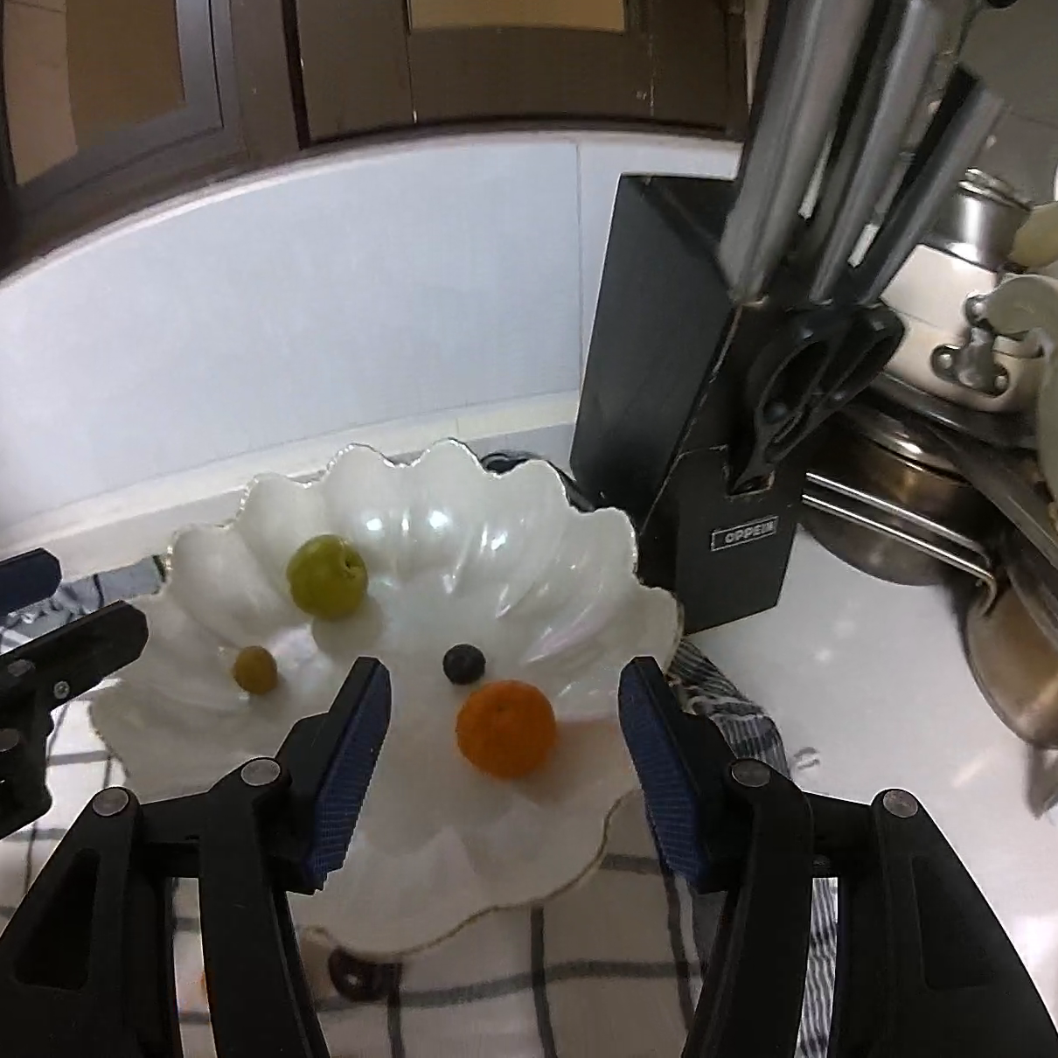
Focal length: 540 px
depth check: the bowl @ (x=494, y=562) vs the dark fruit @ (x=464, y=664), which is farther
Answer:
bowl
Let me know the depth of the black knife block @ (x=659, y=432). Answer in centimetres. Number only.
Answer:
23.5
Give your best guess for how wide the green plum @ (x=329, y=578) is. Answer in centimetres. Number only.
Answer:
4.8
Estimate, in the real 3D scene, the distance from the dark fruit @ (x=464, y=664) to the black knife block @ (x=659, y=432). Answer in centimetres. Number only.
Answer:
15.0
